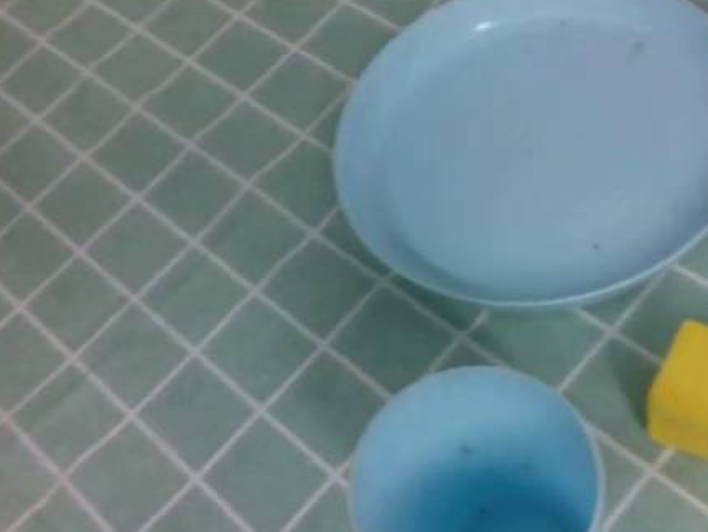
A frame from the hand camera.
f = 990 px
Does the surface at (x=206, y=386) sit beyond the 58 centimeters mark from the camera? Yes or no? no
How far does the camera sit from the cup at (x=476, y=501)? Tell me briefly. Its depth is about 36.3 centimeters.
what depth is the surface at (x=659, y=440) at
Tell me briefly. The depth is 36.7 centimeters.
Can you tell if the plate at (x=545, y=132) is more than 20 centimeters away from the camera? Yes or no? yes
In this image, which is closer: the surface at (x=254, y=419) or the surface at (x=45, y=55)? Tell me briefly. Pretty sure it's the surface at (x=254, y=419).
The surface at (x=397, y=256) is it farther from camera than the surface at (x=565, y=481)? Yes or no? yes
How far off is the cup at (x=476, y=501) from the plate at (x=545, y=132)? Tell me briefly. Estimated: 18.5 centimeters.
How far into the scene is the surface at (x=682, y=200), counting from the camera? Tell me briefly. The surface at (x=682, y=200) sits about 42.4 centimeters away.
